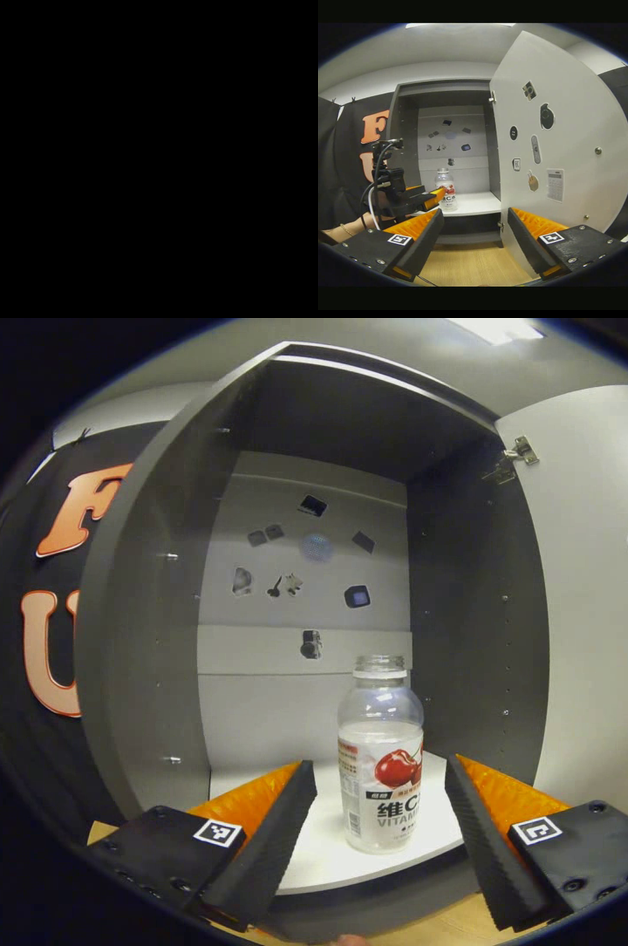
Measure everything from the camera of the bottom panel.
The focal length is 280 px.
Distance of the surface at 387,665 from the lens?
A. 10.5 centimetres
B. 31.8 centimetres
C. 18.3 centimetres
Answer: C.
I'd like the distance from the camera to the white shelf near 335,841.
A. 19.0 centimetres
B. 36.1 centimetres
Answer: A.
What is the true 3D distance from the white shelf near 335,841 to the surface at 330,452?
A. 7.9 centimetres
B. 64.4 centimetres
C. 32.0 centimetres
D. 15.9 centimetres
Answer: B.
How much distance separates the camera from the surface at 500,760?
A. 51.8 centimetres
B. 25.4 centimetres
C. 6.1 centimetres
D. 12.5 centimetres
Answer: B.
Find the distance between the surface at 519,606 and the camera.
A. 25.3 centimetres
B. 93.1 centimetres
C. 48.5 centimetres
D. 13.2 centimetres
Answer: A.
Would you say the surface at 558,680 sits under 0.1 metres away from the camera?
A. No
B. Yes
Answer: A.
